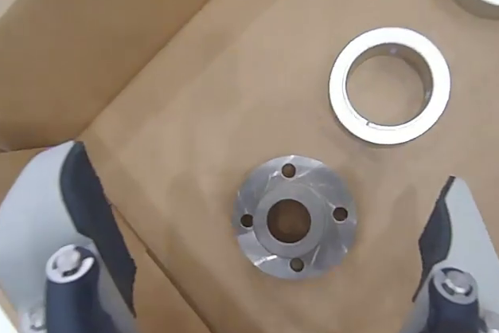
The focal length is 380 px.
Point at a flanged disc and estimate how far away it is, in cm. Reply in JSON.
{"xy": [292, 224], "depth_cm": 17.5}
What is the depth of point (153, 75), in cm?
19.7
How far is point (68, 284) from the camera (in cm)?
7.7
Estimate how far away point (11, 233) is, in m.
0.089
